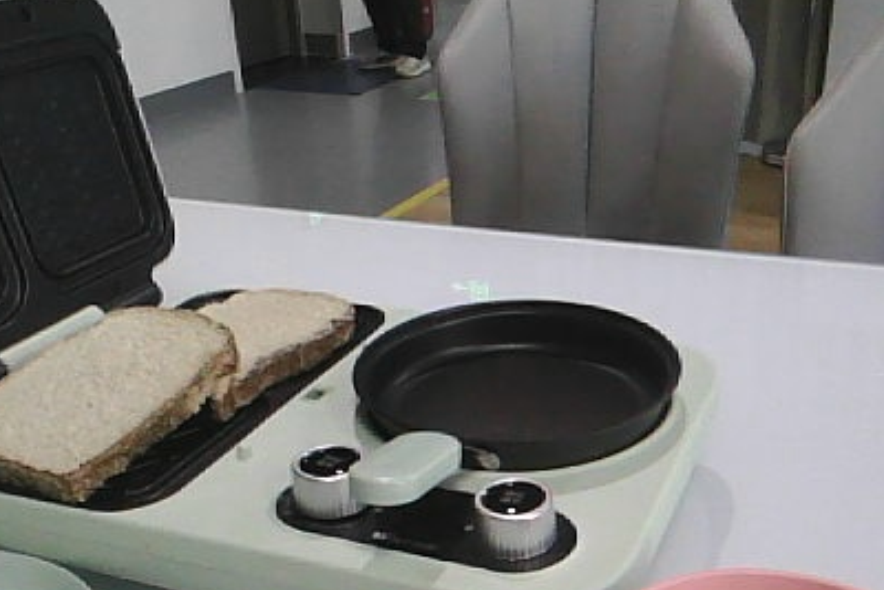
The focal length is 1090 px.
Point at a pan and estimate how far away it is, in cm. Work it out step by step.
Location: (540, 383)
Endpoints: (354, 385), (675, 385)
Apparent size = 675 − 354 = 321 px
Real size ≈ 15.7 cm
Distance = focal length × real size ÷ apparent size = 1090 × 15.7 ÷ 321 = 53.3 cm
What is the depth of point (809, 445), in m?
0.621
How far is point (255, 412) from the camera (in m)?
0.548
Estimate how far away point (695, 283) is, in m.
0.850
